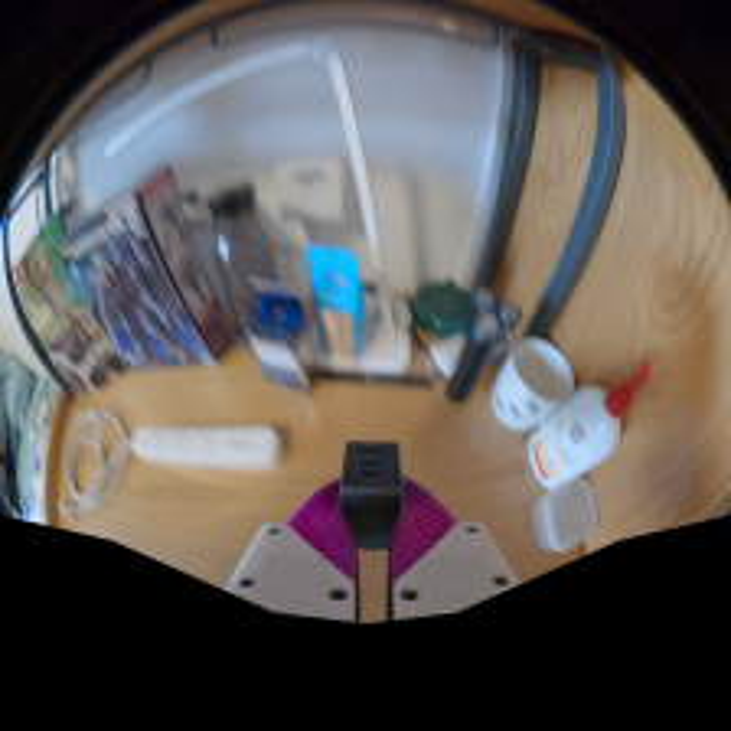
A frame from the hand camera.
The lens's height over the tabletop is 13 in.
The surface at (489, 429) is 0 in above the tabletop.
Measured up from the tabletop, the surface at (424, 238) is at 4 in.
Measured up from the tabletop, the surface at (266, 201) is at 7 in.
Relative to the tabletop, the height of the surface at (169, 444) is 1 in.
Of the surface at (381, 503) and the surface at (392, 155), the surface at (392, 155) is higher.
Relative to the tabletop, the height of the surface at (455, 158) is 10 in.
